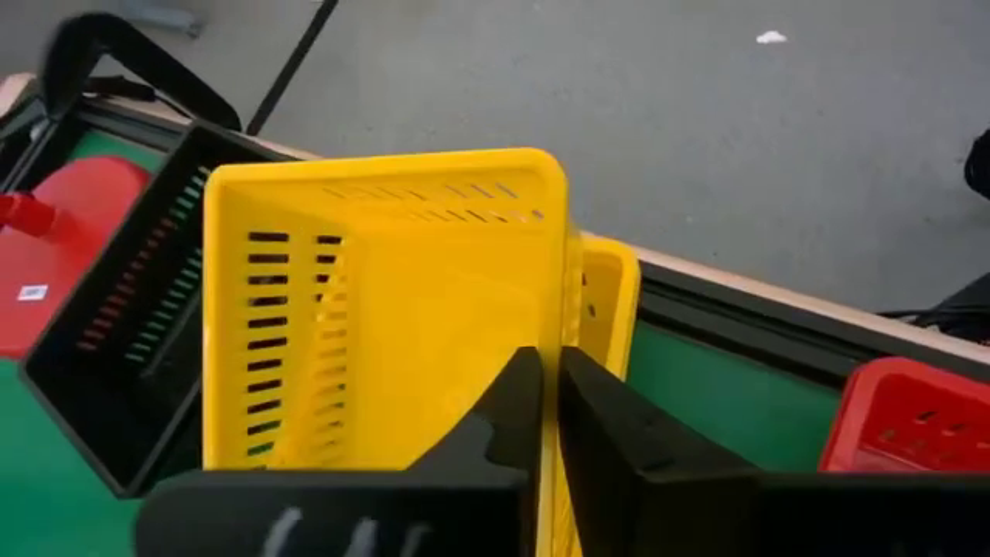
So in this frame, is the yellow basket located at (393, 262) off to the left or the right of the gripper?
Left
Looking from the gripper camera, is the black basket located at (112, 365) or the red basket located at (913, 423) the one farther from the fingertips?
The black basket
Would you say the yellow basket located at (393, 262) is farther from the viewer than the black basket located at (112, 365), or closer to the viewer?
Closer
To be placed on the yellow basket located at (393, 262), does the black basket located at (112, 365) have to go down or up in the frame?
Up
